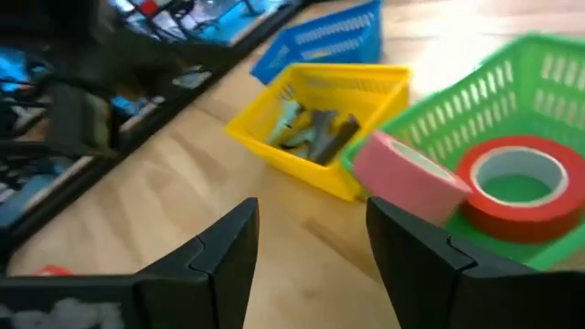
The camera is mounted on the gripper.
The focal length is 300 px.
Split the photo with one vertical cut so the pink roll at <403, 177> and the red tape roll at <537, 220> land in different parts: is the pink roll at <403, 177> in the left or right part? left
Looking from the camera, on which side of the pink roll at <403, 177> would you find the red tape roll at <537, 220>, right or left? right
